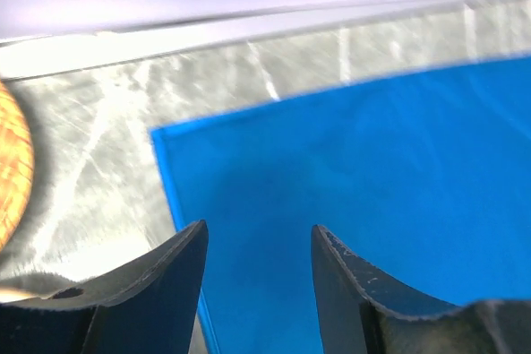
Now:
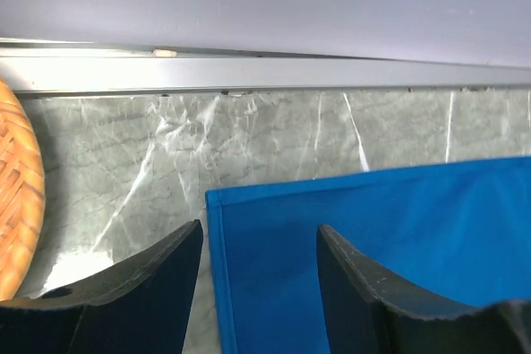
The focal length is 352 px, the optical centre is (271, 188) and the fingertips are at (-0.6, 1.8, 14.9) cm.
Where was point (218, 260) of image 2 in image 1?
[167, 180]
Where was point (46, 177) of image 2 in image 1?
[31, 134]
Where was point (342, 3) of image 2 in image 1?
out of view
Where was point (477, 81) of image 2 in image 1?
[366, 14]
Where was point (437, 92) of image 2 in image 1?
[330, 29]
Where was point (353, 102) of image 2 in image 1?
[258, 48]
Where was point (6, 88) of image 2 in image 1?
out of view
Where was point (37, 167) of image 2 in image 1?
[23, 125]
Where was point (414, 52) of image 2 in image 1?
out of view
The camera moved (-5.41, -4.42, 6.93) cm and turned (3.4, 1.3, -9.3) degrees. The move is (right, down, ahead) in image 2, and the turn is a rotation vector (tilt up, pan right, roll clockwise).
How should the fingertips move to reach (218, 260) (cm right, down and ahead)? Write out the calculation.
Match in image 1: (167, 180)
Lens distortion: small
With the camera's turn undone = (167, 180) rotated by (-3.4, -1.3, 9.3) degrees = (159, 183)
Shift in y = 183 − 260 = -77 px
Pixels from centre = 183 − 188 = -5 px
Depth = (focal length × move down − pixels from centre × move ahead) ÷ shift = (352 × (-4.42) − (-5) × 6.93) ÷ (-77) = (-1555.84 − (-34.65)) ÷ (-77) = -1521.19 ÷ (-77) = 19.8 cm
Right of the camera = (x − centre x) × depth ÷ focal length = (218 − 271) × 19.8 ÷ 352 = -3.0 cm
Down from the camera = (y − centre y) × depth ÷ focal length = (260 − 188) × 19.8 ÷ 352 = 4.1 cm
Offset = (right, down, depth) − fingertips = (-3.0, 4.1, 19.8) − (-0.6, 1.8, 14.9) = (-2.4, 2.3, 4.9) cm
Between the fingers? no
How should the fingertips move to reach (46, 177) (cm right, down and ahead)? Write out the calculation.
Match in image 1: (31, 134)
Lens distortion: small
With the camera's turn undone = (31, 134) rotated by (-3.4, -1.3, 9.3) degrees = (32, 116)
Shift in y = 116 − 177 = -61 px
Pixels from centre = 116 − 188 = -72 px
Depth = (focal length × move down − pixels from centre × move ahead) ÷ shift = (352 × (-4.42) − (-72) × 6.93) ÷ (-61) = (-1555.84 − (-498.96)) ÷ (-61) = -1056.88 ÷ (-61) = 17.3 cm
Right of the camera ≈ -11.2 cm
Down from the camera ≈ -0.6 cm
Offset = (right, down, depth) − fingertips = (-11.2, -0.6, 17.3) − (-0.6, 1.8, 14.9) = (-10.6, -2.4, 2.4) cm
Between the fingers? no
